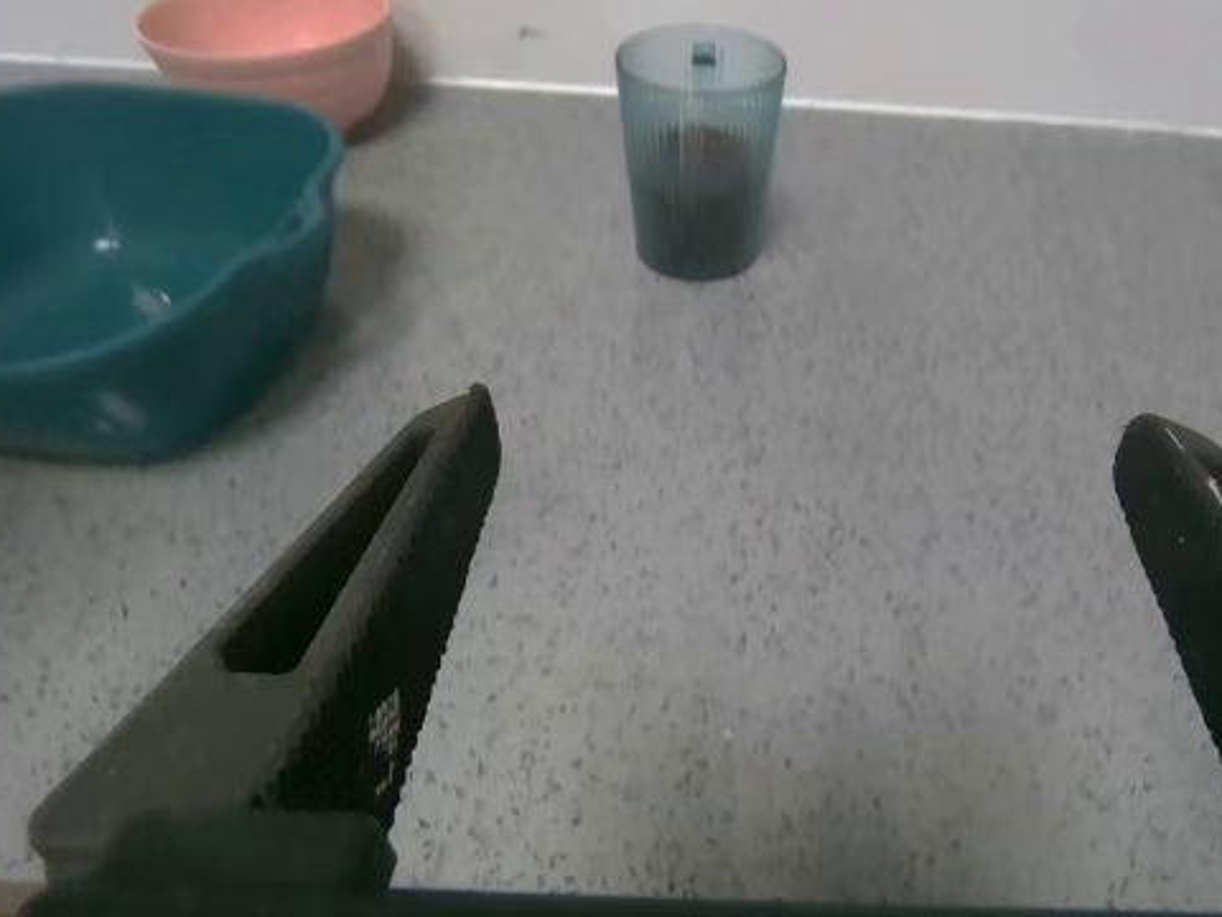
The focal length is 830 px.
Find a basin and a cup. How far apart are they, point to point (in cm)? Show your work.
Basin: pixel (103, 255), depth ~ 43.8 cm
Cup: pixel (701, 154), depth ~ 40.4 cm
Difference in the image plane ~ 32.5 cm
Depth difference = 43.8 - 40.4 = 3.4 cm
Straight-line distance = sqrt(difference in the image plane**2 + depth difference**2) = sqrt(32.5**2 + 3.4**2) = 32.7 cm
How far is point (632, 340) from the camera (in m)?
0.414
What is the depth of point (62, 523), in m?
0.323
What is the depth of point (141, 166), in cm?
42.9
